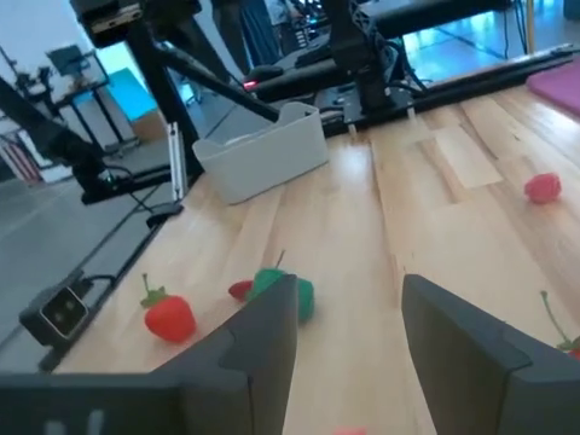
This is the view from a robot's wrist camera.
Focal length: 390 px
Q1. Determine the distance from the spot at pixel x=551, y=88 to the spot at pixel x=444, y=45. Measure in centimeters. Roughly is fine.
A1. ~377 cm.

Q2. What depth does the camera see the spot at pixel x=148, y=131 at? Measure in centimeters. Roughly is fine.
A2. ~490 cm.

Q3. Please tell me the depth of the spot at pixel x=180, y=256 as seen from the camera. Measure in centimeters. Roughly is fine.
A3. ~51 cm.

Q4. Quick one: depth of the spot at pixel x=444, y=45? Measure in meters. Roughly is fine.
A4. ~3.79 m.

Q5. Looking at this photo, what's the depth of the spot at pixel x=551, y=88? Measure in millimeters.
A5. ~547 mm.

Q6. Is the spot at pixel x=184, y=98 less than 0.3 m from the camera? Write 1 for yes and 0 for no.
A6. 0

